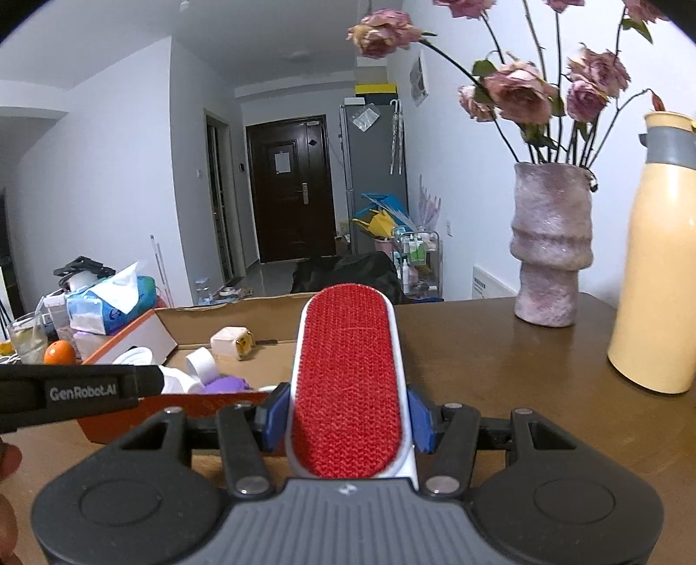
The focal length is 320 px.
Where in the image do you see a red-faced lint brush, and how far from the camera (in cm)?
(348, 378), 13.5 cm

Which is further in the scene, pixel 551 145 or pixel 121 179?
pixel 121 179

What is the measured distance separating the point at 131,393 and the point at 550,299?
1.620 feet

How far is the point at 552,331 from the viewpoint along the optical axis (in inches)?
16.25

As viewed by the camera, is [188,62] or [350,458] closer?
[350,458]

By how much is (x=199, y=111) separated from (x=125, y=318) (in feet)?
10.73

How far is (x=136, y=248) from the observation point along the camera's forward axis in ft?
7.86

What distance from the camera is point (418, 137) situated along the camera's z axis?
2.11 metres

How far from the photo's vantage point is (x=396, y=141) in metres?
2.61

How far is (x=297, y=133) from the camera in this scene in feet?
13.33

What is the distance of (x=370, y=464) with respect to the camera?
0.11 meters

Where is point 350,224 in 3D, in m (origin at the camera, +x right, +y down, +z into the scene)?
(0.011, -0.840, 2.976)

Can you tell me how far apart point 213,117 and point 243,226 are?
1.56 m

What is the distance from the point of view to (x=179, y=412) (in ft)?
0.27

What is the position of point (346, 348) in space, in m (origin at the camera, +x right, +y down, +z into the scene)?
(-0.001, 0.016, 0.148)

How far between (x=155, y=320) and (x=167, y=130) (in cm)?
258.3

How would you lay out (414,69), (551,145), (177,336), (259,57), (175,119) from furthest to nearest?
(259,57) > (175,119) > (414,69) > (177,336) > (551,145)

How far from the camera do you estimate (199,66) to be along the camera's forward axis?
2.41 m
